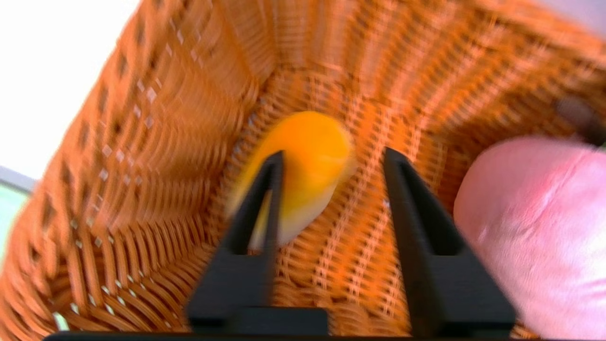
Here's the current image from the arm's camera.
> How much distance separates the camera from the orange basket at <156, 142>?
Looking through the camera, the orange basket at <156, 142> is about 12.2 centimetres away.
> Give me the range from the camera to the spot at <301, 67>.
The camera is separated from the spot at <301, 67> by 18.9 centimetres.
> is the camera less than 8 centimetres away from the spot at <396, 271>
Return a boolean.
false
